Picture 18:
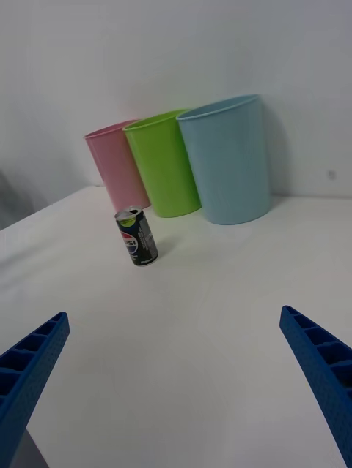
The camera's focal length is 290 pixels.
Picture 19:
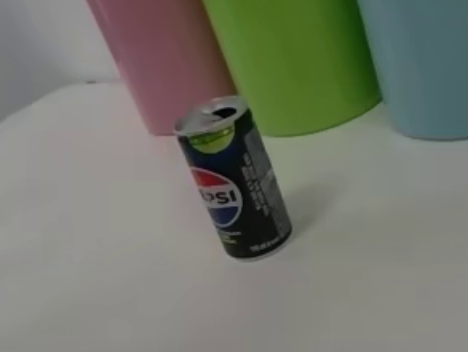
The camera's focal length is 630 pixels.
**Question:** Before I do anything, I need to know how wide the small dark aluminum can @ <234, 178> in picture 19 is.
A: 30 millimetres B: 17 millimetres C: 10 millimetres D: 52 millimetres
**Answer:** D

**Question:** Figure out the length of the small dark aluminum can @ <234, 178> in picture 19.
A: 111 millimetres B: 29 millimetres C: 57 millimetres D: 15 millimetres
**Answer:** A

